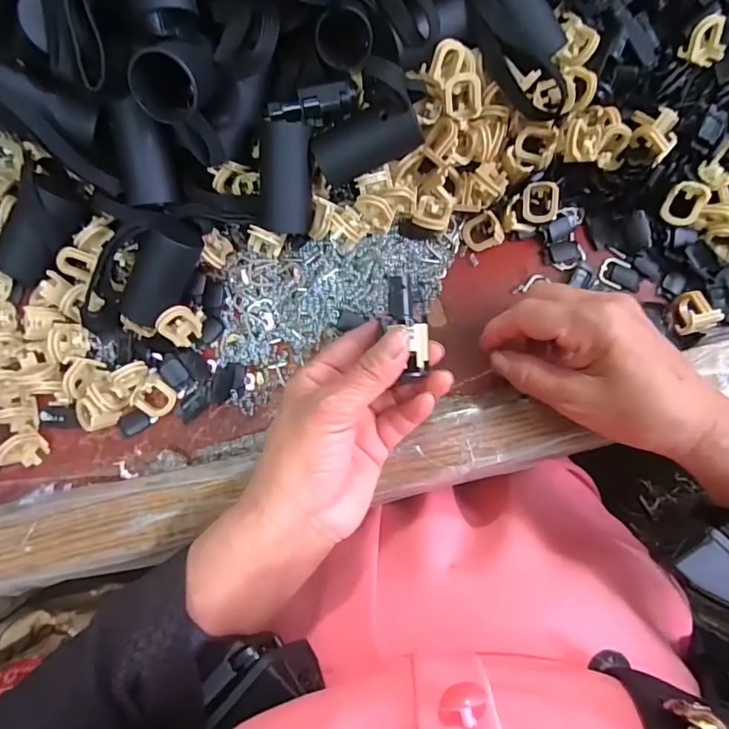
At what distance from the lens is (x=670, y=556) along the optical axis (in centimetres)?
22.5

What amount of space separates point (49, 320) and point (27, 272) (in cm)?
3.2

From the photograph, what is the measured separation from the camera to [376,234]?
0.964 ft

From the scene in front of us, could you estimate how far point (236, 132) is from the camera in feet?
0.927

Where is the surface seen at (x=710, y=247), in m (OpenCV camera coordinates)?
(0.224, -0.076, 0.293)

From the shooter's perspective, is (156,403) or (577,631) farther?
(156,403)

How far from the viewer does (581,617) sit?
9.24 inches

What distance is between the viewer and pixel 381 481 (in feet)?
0.908

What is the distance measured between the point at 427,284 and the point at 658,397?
0.490 feet

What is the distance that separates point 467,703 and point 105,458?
25.9cm

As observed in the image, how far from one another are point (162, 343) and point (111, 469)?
8.5cm

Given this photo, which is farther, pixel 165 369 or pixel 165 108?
pixel 165 369

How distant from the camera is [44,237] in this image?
28.7 cm

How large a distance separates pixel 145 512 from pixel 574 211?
1.077 ft

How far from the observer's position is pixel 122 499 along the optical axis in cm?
28.0

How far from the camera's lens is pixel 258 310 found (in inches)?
12.02

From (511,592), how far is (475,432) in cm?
8.8

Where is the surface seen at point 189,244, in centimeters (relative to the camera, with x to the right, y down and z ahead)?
(-10.2, -7.1, 27.5)

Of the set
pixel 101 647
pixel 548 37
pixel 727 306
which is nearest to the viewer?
pixel 101 647

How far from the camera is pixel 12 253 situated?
293 millimetres

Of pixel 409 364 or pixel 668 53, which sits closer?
pixel 409 364

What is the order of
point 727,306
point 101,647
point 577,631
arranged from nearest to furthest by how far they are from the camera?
point 101,647, point 577,631, point 727,306

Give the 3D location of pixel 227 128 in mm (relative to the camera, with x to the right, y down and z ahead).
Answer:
(-81, -140, 279)
